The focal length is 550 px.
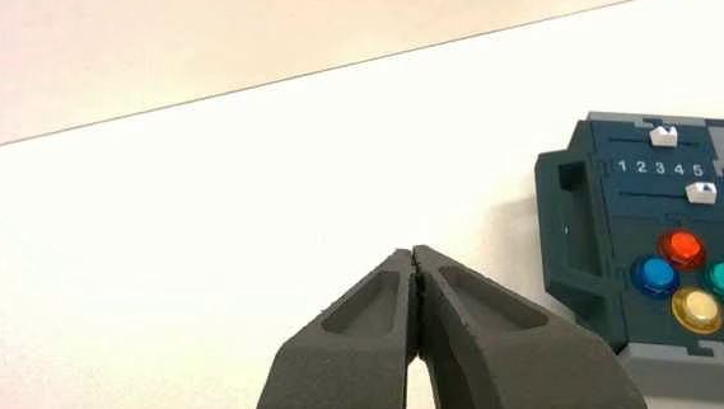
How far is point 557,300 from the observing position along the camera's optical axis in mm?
422

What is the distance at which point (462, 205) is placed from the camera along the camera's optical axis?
1.701ft

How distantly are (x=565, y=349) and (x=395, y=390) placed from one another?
27 millimetres

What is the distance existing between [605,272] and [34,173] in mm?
536

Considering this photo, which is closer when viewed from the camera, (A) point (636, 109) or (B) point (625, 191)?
(B) point (625, 191)

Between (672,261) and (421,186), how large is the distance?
0.225 meters

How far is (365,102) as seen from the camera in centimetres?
59.6

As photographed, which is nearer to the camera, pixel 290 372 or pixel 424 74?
pixel 290 372

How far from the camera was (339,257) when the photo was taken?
494mm

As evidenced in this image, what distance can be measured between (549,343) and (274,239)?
1.430ft

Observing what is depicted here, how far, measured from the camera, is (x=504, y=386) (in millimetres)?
75

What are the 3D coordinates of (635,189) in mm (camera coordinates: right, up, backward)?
(216, 12, -428)

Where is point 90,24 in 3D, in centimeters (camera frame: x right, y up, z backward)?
(-25.2, 16.8, -51.0)

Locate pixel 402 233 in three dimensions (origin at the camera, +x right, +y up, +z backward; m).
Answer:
(0.038, -0.026, -0.505)

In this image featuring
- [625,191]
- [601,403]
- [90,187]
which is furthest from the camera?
[90,187]

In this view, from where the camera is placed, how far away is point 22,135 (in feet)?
1.907

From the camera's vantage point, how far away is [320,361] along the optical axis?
81mm

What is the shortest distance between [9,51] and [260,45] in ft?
0.757

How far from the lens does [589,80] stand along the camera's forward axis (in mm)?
600

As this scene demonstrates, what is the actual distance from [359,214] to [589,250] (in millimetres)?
204

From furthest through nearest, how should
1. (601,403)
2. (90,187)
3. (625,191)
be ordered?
(90,187)
(625,191)
(601,403)

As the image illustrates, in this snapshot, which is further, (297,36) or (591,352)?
(297,36)

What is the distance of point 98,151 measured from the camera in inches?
22.58
